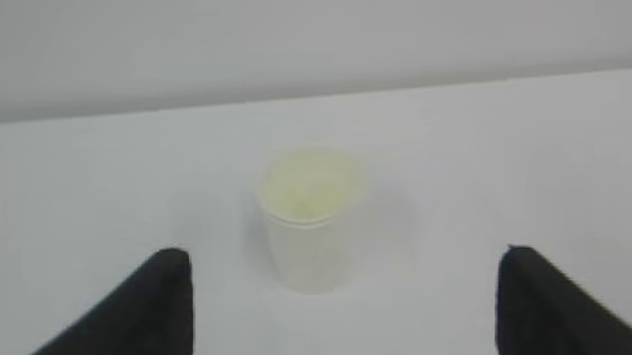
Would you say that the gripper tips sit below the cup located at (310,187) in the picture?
yes

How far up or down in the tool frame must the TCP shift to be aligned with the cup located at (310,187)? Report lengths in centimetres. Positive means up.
-13.0

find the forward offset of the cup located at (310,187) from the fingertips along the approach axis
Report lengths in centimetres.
30.2

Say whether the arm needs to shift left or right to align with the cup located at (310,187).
left

